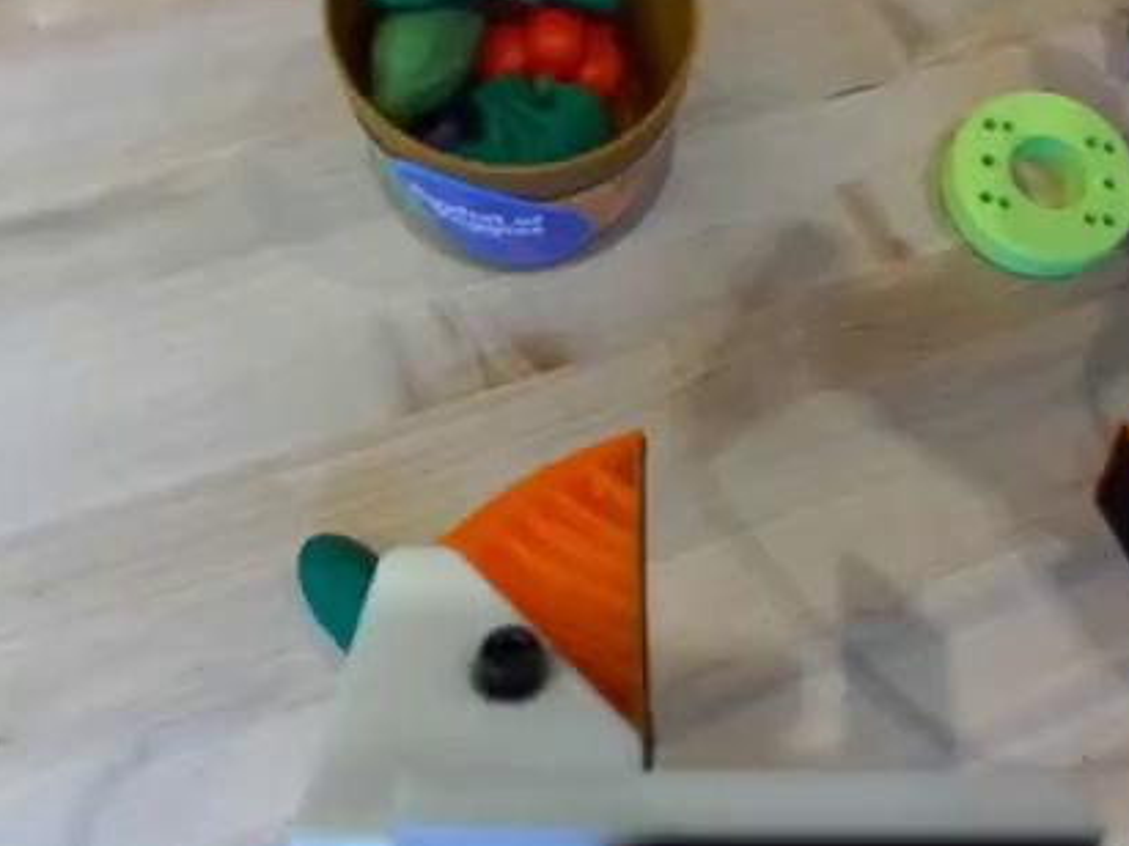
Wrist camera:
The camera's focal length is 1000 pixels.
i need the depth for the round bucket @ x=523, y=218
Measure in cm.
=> approx. 37.9 cm
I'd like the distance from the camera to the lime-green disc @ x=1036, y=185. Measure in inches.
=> approx. 18.5 in
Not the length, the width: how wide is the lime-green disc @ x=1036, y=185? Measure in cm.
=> approx. 8.8 cm
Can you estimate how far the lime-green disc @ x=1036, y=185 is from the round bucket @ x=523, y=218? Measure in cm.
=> approx. 25.1 cm
